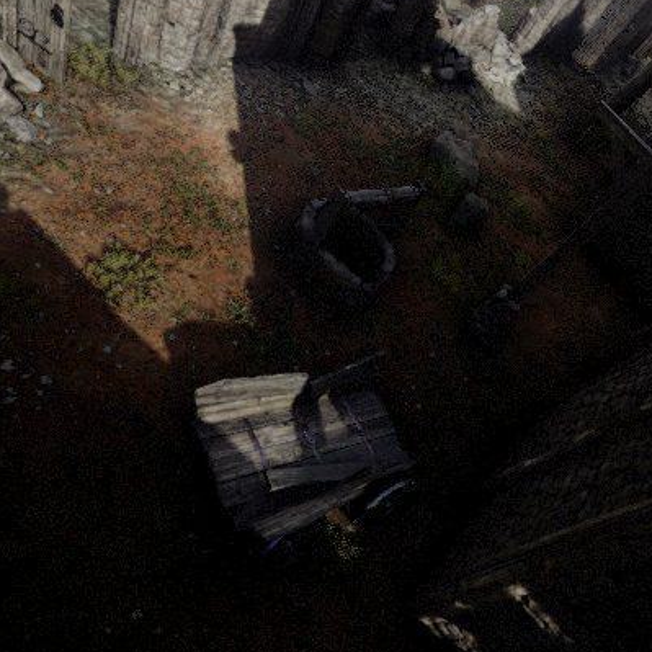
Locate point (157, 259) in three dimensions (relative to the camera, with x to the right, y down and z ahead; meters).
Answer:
(-2.63, -0.98, 9.02)

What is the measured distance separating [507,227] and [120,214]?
9675mm

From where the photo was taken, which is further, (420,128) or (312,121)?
(420,128)

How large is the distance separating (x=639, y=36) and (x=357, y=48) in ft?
68.7

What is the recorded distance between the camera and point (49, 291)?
7.98 meters

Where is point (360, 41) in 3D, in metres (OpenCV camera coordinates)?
(1.12, -7.95, 16.30)

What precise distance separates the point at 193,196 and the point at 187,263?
5.03ft

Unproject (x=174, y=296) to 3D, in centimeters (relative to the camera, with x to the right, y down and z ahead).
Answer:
(-233, -37, 872)

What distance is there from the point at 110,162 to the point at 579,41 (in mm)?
22095

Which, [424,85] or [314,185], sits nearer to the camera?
[314,185]

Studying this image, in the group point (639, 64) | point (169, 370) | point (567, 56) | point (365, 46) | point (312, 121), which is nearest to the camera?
point (169, 370)

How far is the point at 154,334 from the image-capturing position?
27.0 ft

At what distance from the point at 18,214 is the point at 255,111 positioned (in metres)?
5.71

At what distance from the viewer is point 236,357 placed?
858 cm

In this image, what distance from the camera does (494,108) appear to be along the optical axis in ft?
57.8

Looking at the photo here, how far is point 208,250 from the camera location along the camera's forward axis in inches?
376

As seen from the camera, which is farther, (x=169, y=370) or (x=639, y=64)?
(x=639, y=64)

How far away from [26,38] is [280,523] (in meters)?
9.14

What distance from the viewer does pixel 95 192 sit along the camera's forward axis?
9292mm

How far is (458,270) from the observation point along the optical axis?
487 inches

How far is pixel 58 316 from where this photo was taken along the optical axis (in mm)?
7813

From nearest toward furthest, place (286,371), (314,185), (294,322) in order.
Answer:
(286,371)
(294,322)
(314,185)

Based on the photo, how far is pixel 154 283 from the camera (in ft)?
28.7
